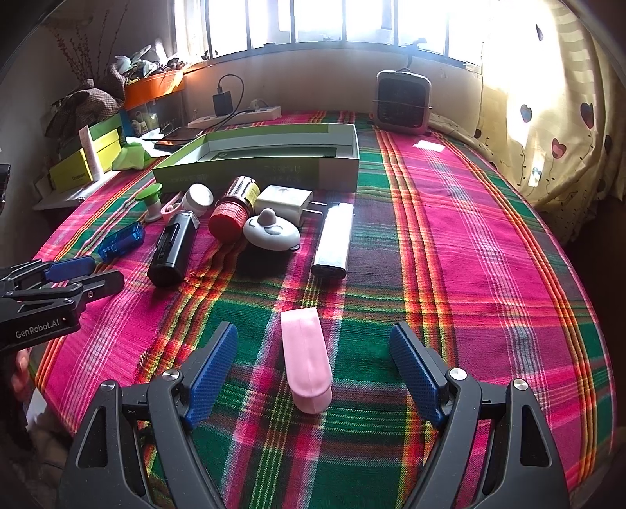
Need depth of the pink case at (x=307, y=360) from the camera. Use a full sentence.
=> The range from the camera to the pink case at (x=307, y=360) is 92 millimeters.
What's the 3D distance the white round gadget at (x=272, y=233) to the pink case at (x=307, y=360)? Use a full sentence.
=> The direct distance between the white round gadget at (x=272, y=233) and the pink case at (x=307, y=360) works out to 90 millimeters.
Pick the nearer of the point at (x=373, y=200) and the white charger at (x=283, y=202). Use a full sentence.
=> For the point at (x=373, y=200) versus the white charger at (x=283, y=202), closer to the camera is the white charger at (x=283, y=202).
